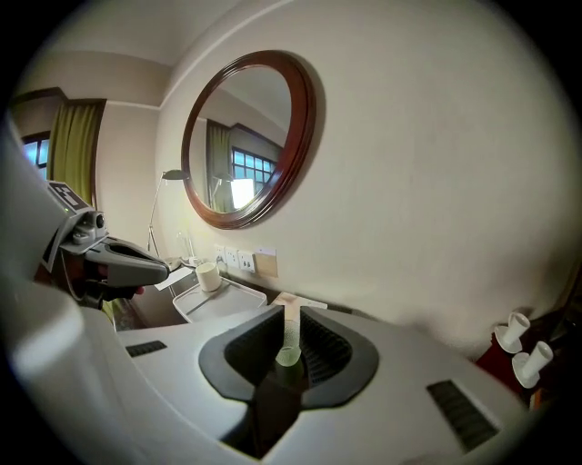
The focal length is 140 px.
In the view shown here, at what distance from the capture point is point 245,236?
1.770 ft

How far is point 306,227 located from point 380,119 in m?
0.360

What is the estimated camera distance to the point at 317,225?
39.6 cm

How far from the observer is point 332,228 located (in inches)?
14.94

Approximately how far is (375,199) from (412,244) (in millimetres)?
156

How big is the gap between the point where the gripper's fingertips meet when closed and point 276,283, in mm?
445

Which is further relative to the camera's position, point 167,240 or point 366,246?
point 167,240

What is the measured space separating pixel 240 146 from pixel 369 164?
437 millimetres

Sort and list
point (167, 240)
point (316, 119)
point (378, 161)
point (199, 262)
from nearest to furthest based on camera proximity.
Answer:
point (378, 161), point (316, 119), point (199, 262), point (167, 240)

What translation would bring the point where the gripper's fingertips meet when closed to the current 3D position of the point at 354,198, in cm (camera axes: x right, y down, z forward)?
(16.6, -15.0, 22.6)

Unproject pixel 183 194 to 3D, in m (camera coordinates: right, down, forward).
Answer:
(-0.702, -0.262, 0.721)

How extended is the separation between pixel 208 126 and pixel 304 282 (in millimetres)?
820

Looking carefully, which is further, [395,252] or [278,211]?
[278,211]

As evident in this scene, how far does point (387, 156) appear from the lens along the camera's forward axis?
267mm

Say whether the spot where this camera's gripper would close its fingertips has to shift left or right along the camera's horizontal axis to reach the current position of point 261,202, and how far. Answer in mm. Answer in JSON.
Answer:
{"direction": "left", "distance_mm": 96}

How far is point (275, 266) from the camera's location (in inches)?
19.92

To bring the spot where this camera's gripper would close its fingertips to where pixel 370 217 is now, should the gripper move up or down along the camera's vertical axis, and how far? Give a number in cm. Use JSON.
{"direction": "up", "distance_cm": 10.0}

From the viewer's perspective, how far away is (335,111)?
0.940 feet

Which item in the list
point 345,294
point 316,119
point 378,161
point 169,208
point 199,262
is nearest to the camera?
point 378,161

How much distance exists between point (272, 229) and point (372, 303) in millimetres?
414

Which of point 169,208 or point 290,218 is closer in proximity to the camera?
point 290,218

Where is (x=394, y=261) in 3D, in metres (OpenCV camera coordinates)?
(0.275, 0.069, 0.321)

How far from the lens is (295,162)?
35.4 cm

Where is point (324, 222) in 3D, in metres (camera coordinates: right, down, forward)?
(0.089, -0.039, 0.385)

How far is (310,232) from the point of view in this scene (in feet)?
1.353

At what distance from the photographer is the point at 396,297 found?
0.335 m

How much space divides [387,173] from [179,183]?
3.583 ft
